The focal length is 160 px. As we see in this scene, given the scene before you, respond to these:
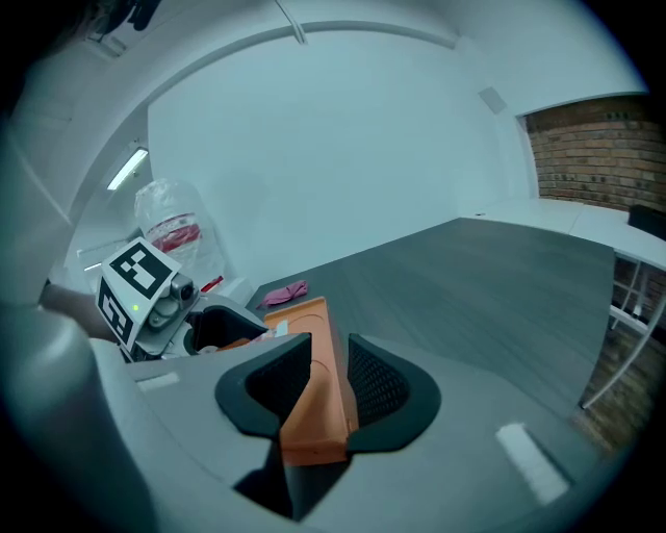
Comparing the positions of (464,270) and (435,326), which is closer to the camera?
(435,326)

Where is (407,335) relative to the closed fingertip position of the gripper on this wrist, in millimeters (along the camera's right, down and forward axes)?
(132, 80, 135)

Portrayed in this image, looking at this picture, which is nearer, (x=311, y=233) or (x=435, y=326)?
(x=435, y=326)

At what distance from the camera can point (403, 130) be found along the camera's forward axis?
586 millimetres

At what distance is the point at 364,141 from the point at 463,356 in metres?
0.780

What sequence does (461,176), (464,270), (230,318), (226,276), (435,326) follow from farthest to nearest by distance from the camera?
(461,176) → (226,276) → (464,270) → (435,326) → (230,318)

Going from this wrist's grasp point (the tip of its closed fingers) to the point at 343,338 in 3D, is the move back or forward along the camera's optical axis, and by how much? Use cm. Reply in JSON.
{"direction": "forward", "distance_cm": 17.9}

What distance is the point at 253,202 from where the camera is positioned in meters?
0.605

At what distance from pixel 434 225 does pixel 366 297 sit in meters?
0.621

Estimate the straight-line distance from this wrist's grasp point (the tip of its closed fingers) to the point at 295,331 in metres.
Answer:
0.161

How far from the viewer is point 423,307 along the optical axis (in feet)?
0.943

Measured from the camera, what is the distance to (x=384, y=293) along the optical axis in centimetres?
38.1

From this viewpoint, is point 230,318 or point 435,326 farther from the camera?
point 435,326

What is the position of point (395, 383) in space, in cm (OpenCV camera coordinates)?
(2.8, 5.7, 5.8)

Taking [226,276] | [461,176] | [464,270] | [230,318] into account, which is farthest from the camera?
[461,176]

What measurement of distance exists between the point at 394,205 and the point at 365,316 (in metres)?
0.560

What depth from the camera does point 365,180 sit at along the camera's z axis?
63.9 cm

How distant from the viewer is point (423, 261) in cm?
45.7

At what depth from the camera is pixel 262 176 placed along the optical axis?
58.0 cm

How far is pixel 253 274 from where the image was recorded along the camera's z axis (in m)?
0.692

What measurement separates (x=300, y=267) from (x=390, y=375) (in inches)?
26.64

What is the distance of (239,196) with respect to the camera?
0.588 metres

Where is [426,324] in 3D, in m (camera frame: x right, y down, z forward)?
(0.164, 0.118, 0.248)

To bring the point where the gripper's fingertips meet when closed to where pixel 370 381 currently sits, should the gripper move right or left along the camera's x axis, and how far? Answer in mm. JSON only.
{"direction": "right", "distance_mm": 28}

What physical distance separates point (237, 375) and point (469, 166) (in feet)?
3.846

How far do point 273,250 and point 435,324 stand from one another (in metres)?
0.646

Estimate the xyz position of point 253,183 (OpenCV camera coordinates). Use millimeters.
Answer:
(-341, -315, 582)
